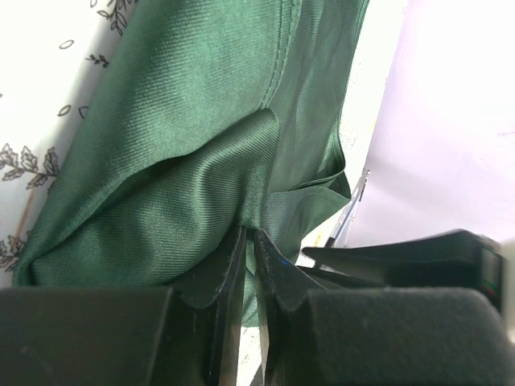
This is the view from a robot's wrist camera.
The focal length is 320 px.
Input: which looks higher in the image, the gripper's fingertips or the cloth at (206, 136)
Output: the cloth at (206, 136)
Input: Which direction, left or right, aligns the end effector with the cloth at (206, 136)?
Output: left
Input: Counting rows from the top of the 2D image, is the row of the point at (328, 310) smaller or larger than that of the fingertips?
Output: larger
